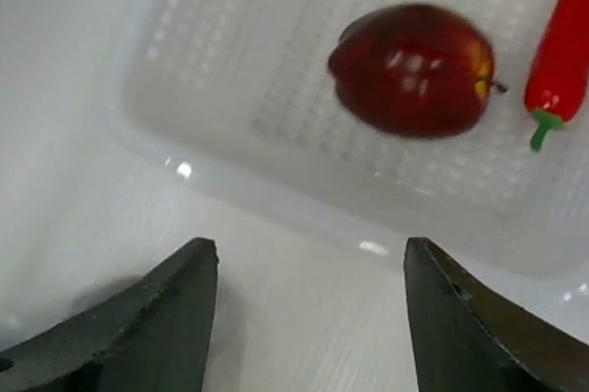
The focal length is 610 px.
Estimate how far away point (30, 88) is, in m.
0.447
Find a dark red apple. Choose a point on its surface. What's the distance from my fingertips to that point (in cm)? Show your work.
Where the fingertips would meet: at (309, 249), depth ≈ 14.9 cm
Dark red apple: at (414, 71), depth ≈ 31.2 cm
Ahead = object depth - fingertip depth = 31.2 - 14.9 = 16.3 cm
Right of the fingertips ≈ 4.9 cm
Down from the fingertips ≈ -6.9 cm
Total distance = √(ahead² + right² + down²) = √(16.3² + 4.9² + (-6.9)²) = 18.4 cm
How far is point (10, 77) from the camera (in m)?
0.452
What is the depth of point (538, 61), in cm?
34.2
